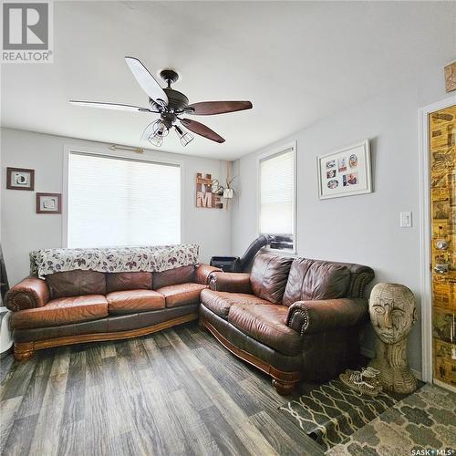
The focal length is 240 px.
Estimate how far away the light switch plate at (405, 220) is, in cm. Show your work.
Edges: (405, 211), (405, 227)
True size ≈ 14.1 cm
Size in the image = 227 - 211 = 16 px
Depth = focal length * true size / size in the image = 240 * 14.1 / 16 = 211.5 cm
